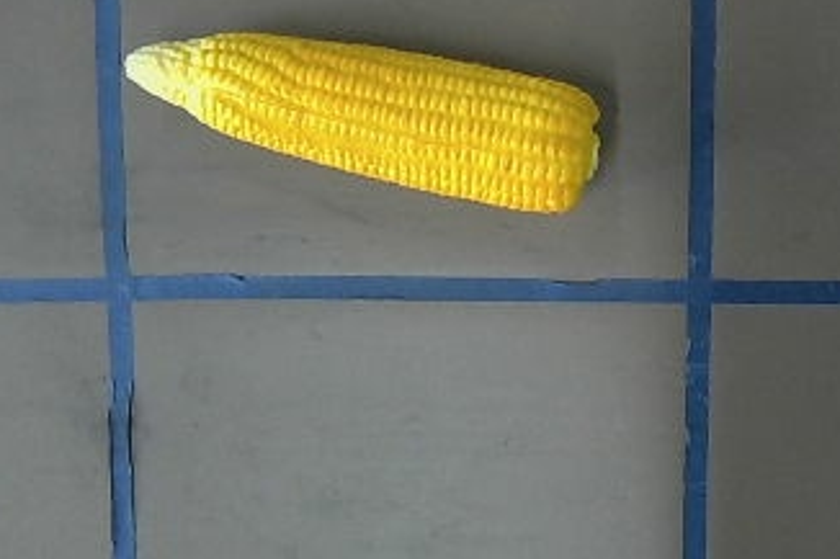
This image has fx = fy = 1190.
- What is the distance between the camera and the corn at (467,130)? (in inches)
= 17.1
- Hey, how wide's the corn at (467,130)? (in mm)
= 47
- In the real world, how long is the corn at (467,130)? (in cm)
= 18.4
